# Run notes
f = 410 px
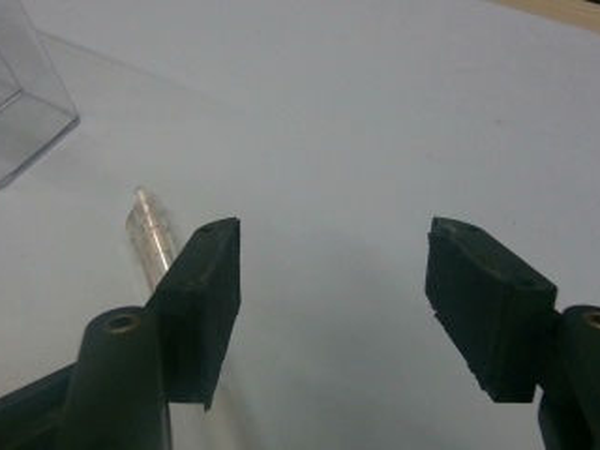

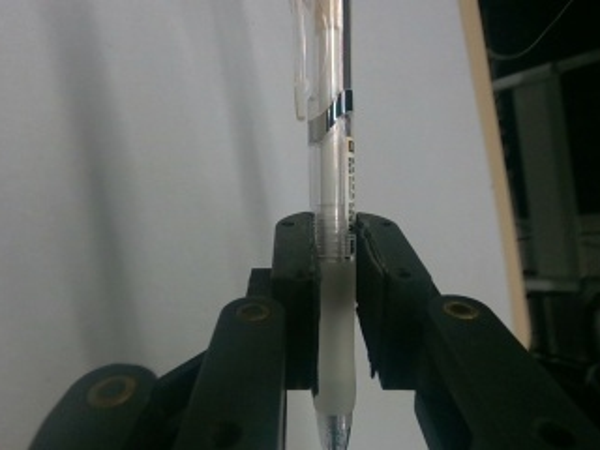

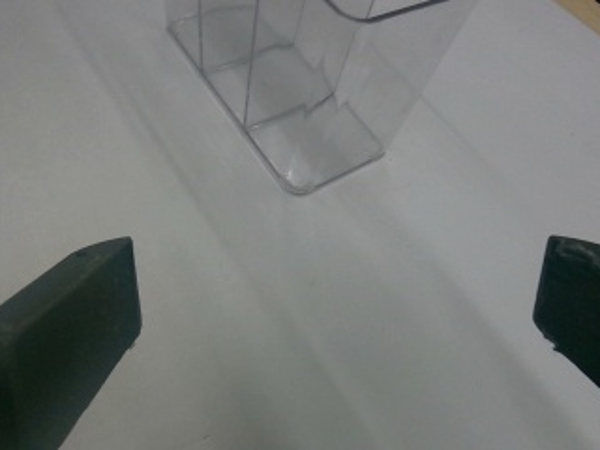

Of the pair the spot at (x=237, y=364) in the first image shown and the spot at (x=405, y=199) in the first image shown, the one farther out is the spot at (x=405, y=199) in the first image shown.
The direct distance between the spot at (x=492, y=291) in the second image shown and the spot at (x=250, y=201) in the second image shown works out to 9.5 in.
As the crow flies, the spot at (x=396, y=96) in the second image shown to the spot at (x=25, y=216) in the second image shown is 8.6 in.
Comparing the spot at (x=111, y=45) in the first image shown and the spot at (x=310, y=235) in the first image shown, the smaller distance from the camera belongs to the spot at (x=310, y=235) in the first image shown.
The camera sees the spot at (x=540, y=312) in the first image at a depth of 2.7 in.
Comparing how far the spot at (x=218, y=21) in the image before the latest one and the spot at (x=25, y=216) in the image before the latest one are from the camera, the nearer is the spot at (x=25, y=216) in the image before the latest one.
